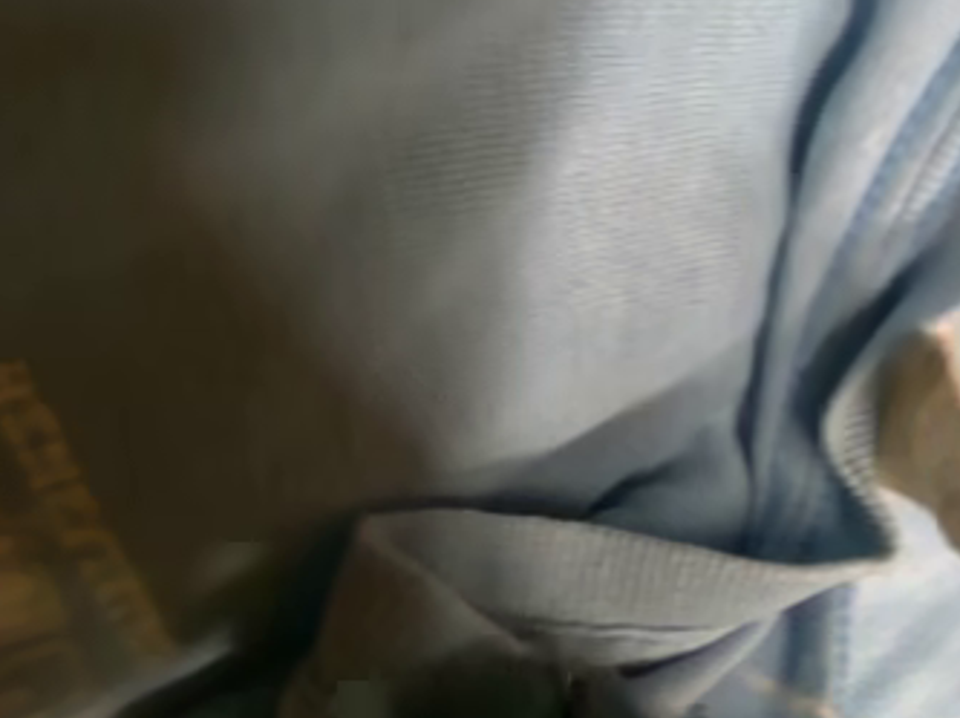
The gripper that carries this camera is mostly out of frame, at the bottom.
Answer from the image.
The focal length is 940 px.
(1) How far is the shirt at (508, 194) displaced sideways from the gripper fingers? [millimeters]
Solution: left 5
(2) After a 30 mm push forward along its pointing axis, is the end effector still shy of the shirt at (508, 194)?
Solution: No.
